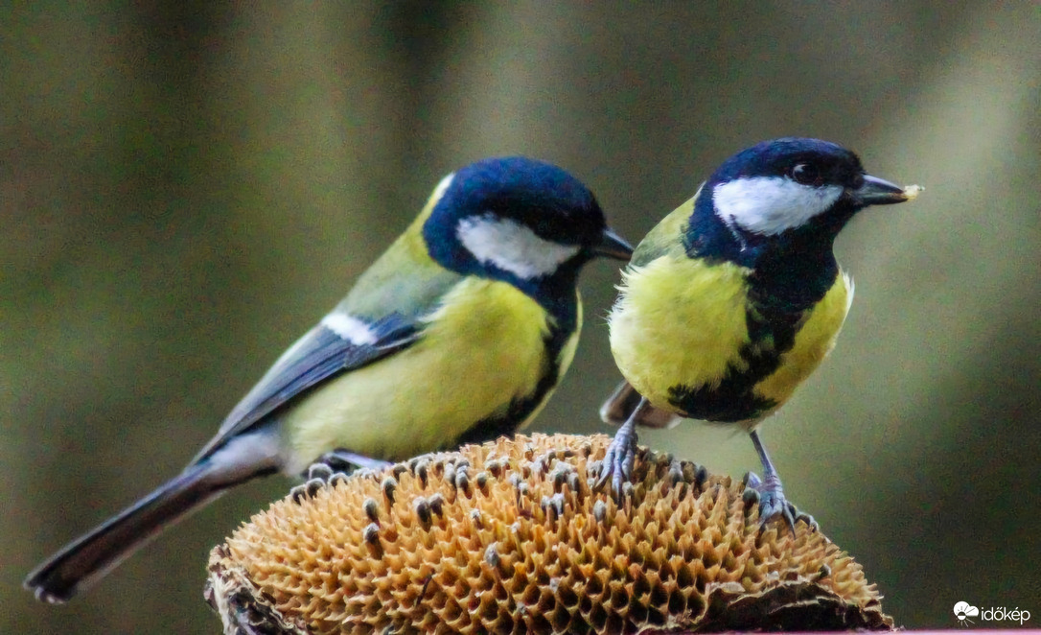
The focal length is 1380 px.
Operator: The great tit seen at 400,353, length end to end, in inches? Round it.
Robot: 6
Operator: What depth does the camera see the dried sunflower head seen at 535,550 at, in inches? Round it.
Robot: 8
Operator: Depth estimate for the great tit seen at 400,353, please. (Unit: inches) Round it.
Robot: 11
